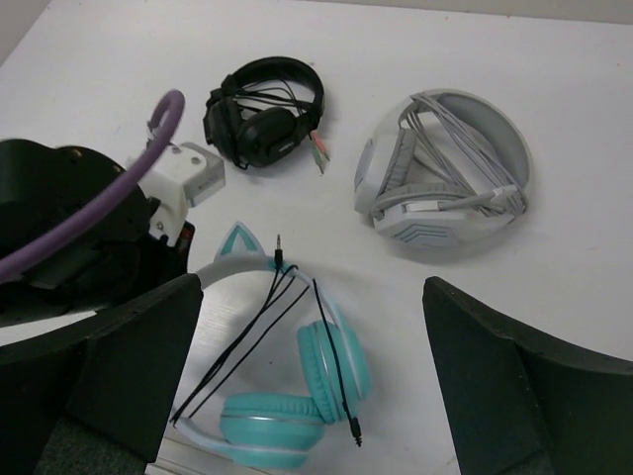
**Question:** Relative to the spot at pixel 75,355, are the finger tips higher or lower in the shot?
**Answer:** Higher

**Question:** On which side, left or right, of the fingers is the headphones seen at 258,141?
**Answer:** Left

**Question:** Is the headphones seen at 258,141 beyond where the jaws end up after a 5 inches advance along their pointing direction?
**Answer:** Yep

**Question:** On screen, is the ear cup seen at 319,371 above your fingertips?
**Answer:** Nope

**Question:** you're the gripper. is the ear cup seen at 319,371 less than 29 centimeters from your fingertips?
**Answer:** Yep

